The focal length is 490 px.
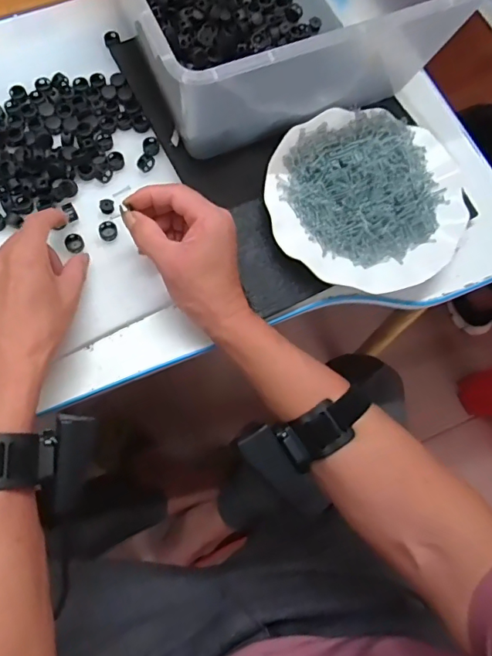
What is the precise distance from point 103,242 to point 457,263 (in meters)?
0.35

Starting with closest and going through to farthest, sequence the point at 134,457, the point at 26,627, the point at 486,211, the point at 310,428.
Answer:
the point at 26,627
the point at 310,428
the point at 486,211
the point at 134,457

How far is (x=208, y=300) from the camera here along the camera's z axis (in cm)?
38.8

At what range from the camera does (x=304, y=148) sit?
464 millimetres

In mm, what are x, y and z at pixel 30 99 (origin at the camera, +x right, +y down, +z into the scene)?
(-223, -237, 469)

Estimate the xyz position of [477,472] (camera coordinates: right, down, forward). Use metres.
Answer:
(0.502, 0.313, 1.152)

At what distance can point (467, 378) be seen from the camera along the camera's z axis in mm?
1183

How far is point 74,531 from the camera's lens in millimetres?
698

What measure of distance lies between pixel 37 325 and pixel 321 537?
0.40 metres

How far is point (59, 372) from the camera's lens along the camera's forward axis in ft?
1.36

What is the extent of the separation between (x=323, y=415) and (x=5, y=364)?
0.24m

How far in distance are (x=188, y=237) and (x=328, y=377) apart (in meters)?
0.16

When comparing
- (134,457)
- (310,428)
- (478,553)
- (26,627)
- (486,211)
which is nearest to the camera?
(26,627)

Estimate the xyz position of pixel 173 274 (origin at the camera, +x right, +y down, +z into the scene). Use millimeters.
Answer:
(-58, -43, 375)

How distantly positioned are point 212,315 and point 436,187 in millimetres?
258

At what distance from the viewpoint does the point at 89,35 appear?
50.4cm

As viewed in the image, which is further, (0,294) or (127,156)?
(127,156)

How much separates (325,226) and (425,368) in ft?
2.68

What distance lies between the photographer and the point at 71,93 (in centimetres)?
47.7

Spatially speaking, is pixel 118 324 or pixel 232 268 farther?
pixel 118 324

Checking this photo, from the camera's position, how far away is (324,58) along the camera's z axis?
465 millimetres

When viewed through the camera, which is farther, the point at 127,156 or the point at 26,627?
the point at 127,156

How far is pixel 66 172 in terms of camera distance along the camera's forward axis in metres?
0.45
